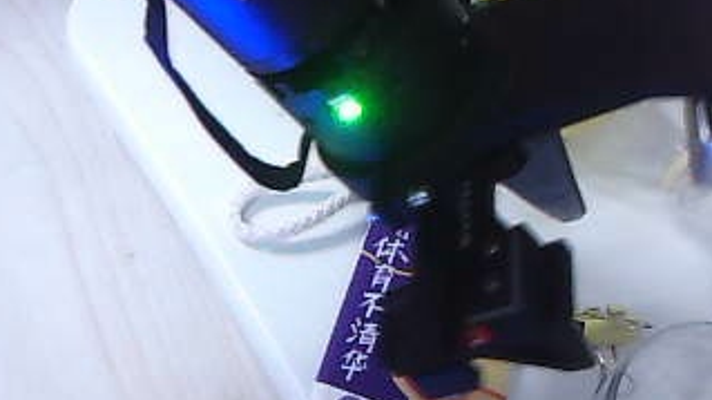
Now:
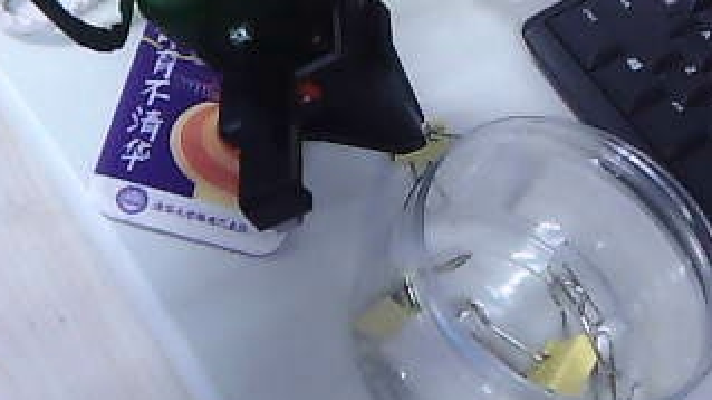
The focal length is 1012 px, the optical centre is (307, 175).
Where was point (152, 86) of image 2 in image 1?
[370, 298]
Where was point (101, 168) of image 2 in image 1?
[322, 376]
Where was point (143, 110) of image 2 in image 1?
[362, 322]
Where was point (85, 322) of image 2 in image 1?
out of view
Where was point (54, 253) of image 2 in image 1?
out of view
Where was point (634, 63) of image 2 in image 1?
out of view
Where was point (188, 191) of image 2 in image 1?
out of view
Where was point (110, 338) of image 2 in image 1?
out of view
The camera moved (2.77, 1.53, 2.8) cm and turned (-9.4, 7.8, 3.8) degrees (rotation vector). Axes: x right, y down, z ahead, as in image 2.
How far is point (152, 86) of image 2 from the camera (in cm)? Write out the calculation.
Match in image 1: (370, 298)
Lens distortion: small
Without the rotation = (370, 298) rotated by (9.4, -7.8, -3.8) degrees = (234, 131)
Shift in x = 234 - 152 = 82 px
Pixels from centre = 234 - 307 = -73 px
Depth = (focal length * move right - pixels from centre * move ahead) / shift = (1012 * 2.77 - (-73) * 2.8) / 82 = (2803.24 - (-204.4)) / 82 = 3007.64 / 82 = 36.7 cm
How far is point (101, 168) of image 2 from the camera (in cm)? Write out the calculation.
Match in image 1: (322, 376)
Lens distortion: small
Without the rotation = (322, 376) rotated by (9.4, -7.8, -3.8) degrees = (192, 211)
Shift in x = 192 - 101 = 91 px
Pixels from centre = 192 - 307 = -115 px
Depth = (focal length * move right - pixels from centre * move ahead) / shift = (1012 * 2.77 - (-115) * 2.8) / 91 = (2803.24 - (-322)) / 91 = 3125.24 / 91 = 34.3 cm
